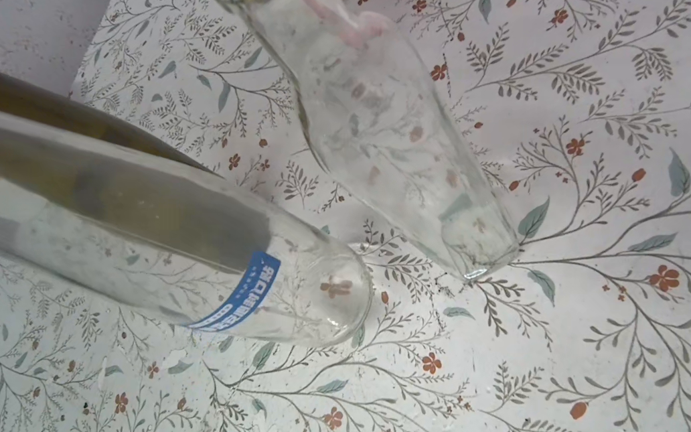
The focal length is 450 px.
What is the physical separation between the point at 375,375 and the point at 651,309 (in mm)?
198

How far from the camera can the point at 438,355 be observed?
0.321m

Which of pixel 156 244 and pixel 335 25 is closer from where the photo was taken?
pixel 335 25

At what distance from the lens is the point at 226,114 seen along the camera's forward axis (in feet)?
1.798

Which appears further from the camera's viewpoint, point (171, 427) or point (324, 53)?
point (171, 427)

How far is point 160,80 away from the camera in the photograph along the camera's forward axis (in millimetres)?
646

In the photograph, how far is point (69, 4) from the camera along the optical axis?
822 mm

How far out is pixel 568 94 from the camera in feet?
1.097

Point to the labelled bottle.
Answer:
(106, 206)

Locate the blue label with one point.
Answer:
[244, 293]

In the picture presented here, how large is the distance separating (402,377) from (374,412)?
3.2 cm

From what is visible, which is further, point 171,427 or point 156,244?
point 171,427

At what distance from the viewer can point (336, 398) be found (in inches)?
13.92

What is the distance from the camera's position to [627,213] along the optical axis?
0.283 m

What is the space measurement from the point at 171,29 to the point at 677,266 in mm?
666

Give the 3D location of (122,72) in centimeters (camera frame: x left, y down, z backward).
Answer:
(30.9, -18.9, -70.5)

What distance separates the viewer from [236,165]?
50.9cm

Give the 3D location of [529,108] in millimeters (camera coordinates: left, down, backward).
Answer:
(-150, -80, -348)

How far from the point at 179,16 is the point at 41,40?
0.271m
